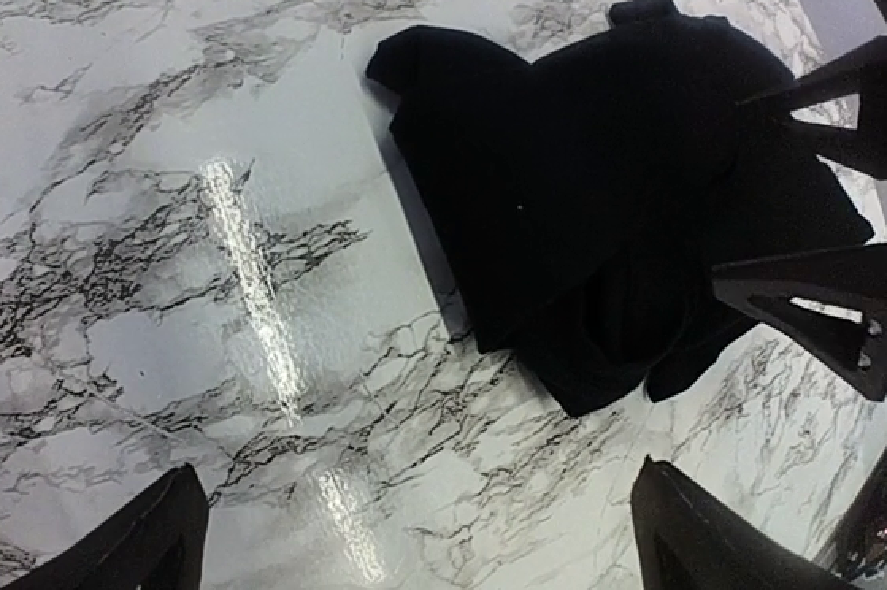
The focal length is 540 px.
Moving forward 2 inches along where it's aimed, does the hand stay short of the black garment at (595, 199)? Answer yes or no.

yes

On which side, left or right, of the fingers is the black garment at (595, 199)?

right

